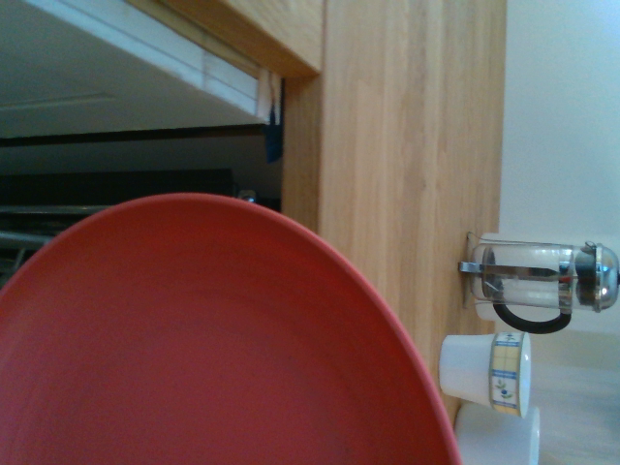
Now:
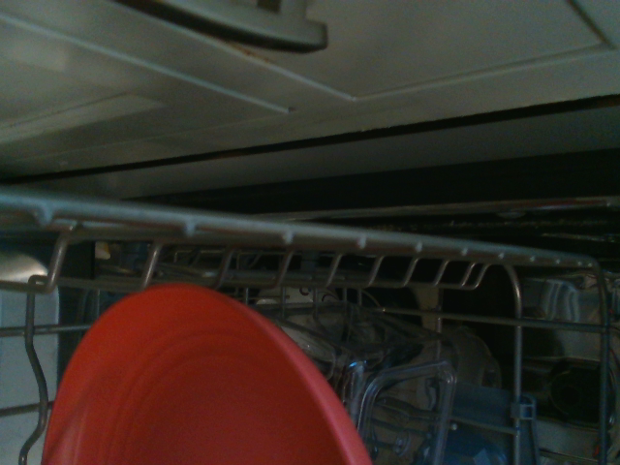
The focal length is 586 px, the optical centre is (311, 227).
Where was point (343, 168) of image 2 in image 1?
[9, 168]
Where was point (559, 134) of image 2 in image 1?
[152, 153]
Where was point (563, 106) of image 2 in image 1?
[146, 131]
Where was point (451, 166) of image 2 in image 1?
[89, 172]
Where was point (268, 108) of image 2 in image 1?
out of view
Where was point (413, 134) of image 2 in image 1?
[50, 143]
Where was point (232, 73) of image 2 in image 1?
out of view
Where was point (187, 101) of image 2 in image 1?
out of view
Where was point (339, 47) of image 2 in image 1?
out of view
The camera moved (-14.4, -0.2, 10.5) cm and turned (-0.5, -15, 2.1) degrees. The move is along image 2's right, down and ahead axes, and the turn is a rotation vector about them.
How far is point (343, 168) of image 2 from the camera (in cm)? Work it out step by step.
Same point in image 1: (9, 168)
Lens distortion: small
With the camera's turn undone = (9, 168) rotated by (0.5, 15, -2.1) degrees = (182, 176)
Shift in x = 182 − 343 = -161 px
Pixels from centre = 182 − 311 = -129 px
Depth = (focal length × move right − pixels from centre × move ahead) ÷ shift = (586 × (-14.4) − (-129) × 10.5) ÷ (-161) = (-8438.4 − (-1354.5)) ÷ (-161) = -7083.9 ÷ (-161) = 44.0 cm
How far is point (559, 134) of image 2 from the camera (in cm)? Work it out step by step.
Same point in image 1: (152, 153)
Lens distortion: small
With the camera's turn undone = (152, 153) rotated by (0.5, 15, -2.1) degrees = (306, 153)
Shift in x = 306 − 559 = -253 px
Pixels from centre = 306 − 311 = -5 px
Depth = (focal length × move right − pixels from centre × move ahead) ÷ shift = (586 × (-14.4) − (-5) × 10.5) ÷ (-253) = (-8438.4 − (-52.5)) ÷ (-253) = -8385.9 ÷ (-253) = 33.1 cm
